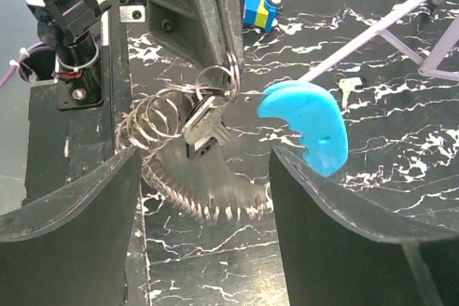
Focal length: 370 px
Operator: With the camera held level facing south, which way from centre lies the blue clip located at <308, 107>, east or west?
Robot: west
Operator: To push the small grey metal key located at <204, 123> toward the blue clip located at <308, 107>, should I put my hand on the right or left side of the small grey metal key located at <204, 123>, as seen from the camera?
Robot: left
